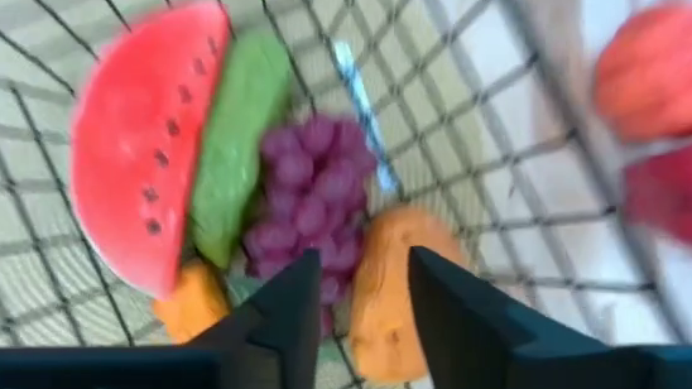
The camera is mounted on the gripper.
which is deeper pixel (629,155) or pixel (229,109)
pixel (629,155)
which is deeper pixel (236,264) or pixel (592,253)
pixel (592,253)
which is deeper pixel (369,239) or pixel (280,318)
pixel (369,239)
Check: pixel (335,128) nearer than 510 millimeters to camera?
yep
Pixel (280,318) to pixel (369,239), how far in millimeters?
152 millimeters
